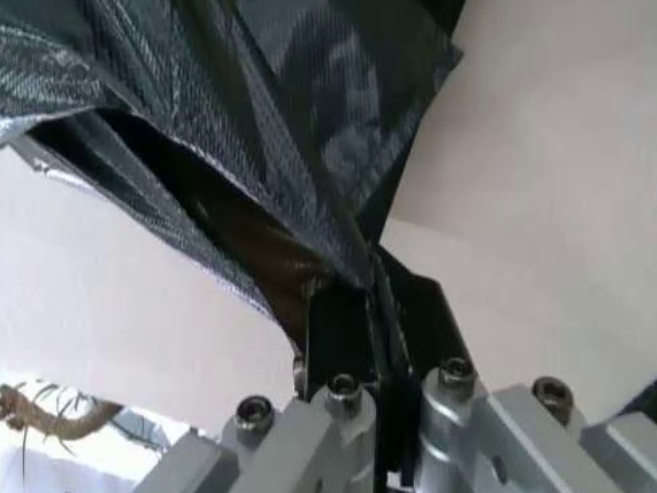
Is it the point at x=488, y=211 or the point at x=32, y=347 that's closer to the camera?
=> point at x=488, y=211
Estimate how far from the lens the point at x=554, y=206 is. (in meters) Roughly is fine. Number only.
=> 0.38
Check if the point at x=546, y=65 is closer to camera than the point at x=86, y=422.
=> yep
